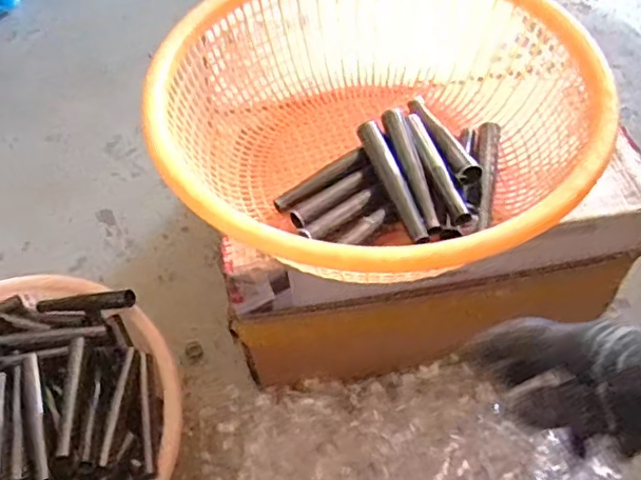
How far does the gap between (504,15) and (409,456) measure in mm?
484

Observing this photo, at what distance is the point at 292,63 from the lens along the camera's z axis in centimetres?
69.7

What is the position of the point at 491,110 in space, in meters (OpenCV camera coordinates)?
(0.185, -0.141, 0.652)

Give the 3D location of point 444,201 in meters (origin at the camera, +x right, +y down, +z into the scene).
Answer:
(0.115, -0.036, 0.559)

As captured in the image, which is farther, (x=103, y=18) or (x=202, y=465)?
(x=103, y=18)

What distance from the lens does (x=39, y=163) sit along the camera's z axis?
1.05m

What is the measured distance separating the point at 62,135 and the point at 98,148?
8.5 centimetres

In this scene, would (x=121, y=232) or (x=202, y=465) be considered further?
(x=121, y=232)

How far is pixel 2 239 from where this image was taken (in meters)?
0.97

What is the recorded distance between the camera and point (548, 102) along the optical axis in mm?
595

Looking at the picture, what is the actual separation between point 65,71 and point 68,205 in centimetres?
34.0

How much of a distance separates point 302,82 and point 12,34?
855 millimetres

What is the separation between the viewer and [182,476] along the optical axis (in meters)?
0.75

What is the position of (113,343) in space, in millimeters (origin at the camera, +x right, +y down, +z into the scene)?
(-245, 123, 712)

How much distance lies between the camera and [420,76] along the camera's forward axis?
70.6 centimetres

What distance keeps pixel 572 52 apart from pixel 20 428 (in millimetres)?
658

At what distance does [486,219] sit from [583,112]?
126mm

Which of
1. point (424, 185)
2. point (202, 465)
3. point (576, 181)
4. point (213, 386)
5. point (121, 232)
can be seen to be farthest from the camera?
point (121, 232)

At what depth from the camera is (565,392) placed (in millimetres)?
344

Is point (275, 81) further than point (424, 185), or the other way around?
point (275, 81)

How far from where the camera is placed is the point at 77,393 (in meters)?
0.65

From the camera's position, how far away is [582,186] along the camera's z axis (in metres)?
0.45

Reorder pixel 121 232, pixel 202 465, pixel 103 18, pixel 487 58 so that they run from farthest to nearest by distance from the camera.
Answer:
pixel 103 18 → pixel 121 232 → pixel 202 465 → pixel 487 58
